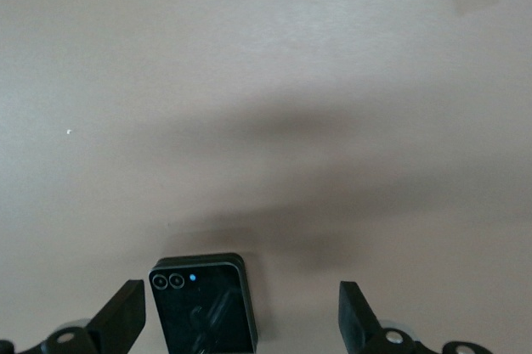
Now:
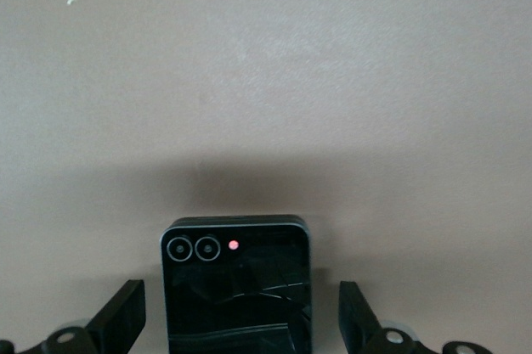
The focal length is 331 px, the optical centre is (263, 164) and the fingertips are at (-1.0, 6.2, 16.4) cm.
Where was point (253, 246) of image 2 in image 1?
[204, 278]
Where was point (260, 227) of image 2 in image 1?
[206, 267]
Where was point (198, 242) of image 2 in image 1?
[170, 277]
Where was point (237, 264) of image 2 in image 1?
[197, 288]
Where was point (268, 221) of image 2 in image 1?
[213, 262]
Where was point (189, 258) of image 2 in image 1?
[166, 287]
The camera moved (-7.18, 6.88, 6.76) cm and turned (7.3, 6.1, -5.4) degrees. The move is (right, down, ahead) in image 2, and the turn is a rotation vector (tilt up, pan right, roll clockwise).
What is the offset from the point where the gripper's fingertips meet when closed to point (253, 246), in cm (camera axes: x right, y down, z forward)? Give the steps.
Match in image 1: (204, 278)
Lens distortion: small
Without the rotation = (204, 278) rotated by (-7.3, -6.1, 5.4) degrees = (149, 323)
Parallax in x = 149 - 253 = -104 px
Pixels from centre = 149 - 263 = -114 px
Depth = (focal length * move right - pixels from centre * move ahead) / parallax = (331 * (-7.18) - (-114) * 6.76) / (-104) = (-2376.58 - (-770.64)) / (-104) = -1605.94 / (-104) = 15.4 cm
Right of the camera = (x - centre x) * depth / focal length = (253 - 263) * 15.4 / 331 = -0.5 cm
Down from the camera = (y - centre y) * depth / focal length = (246 - 164) * 15.4 / 331 = 3.8 cm
From the fingertips = (right, down, depth) - fingertips = (-0.5, 3.8, 15.4) - (-1.0, 6.2, 16.4) = (0.5, -2.4, -1.0) cm
If I closed now, would that point be between the fingertips? no
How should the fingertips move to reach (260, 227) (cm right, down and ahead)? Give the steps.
Match in image 1: (206, 267)
Lens distortion: small
Without the rotation = (206, 267) rotated by (-7.3, -6.1, 5.4) degrees = (153, 311)
Parallax in x = 153 - 260 = -107 px
Pixels from centre = 153 - 263 = -110 px
Depth = (focal length * move right - pixels from centre * move ahead) / parallax = (331 * (-7.18) - (-110) * 6.76) / (-107) = (-2376.58 - (-743.6)) / (-107) = -1632.98 / (-107) = 15.3 cm
Right of the camera = (x - centre x) * depth / focal length = (260 - 263) * 15.3 / 331 = -0.1 cm
Down from the camera = (y - centre y) * depth / focal length = (227 - 164) * 15.3 / 331 = 2.9 cm
From the fingertips = (right, down, depth) - fingertips = (-0.1, 2.9, 15.3) - (-1.0, 6.2, 16.4) = (0.9, -3.3, -1.1) cm
If I closed now, would that point be between the fingertips? no
